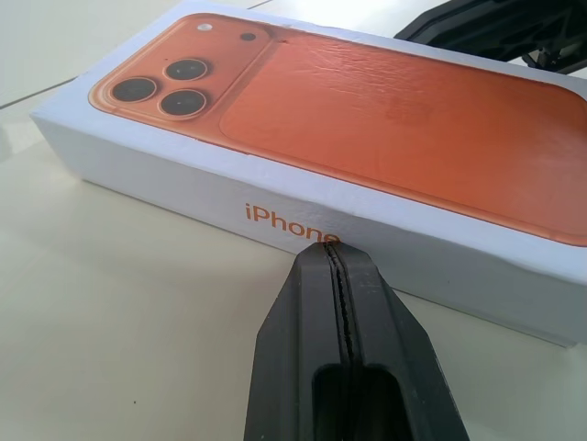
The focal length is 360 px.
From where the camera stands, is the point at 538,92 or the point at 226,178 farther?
the point at 538,92

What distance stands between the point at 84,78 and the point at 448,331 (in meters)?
0.140

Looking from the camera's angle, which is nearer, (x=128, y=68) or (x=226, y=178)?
(x=226, y=178)

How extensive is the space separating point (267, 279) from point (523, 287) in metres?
0.067

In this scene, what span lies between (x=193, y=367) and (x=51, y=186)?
93 millimetres

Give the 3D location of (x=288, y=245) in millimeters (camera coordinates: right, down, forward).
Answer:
(-2, 7, 108)

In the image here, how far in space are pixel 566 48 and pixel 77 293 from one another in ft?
0.655

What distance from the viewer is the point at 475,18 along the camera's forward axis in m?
0.135

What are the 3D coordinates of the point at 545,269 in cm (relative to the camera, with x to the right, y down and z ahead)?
(5.6, 1.1, 8.0)

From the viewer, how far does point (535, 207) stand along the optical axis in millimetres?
90

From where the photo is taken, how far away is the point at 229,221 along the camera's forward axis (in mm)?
111

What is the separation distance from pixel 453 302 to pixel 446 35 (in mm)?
104

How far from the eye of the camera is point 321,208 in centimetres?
8.9

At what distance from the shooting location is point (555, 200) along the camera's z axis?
9.1 centimetres

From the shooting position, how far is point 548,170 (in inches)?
3.88

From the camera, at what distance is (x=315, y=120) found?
0.355 feet

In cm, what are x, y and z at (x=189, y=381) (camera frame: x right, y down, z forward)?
(-2.6, 4.0, 9.0)

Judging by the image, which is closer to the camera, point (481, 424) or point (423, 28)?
point (481, 424)

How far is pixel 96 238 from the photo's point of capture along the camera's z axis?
11.9cm

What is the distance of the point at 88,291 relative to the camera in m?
0.106

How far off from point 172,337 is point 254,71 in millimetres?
90
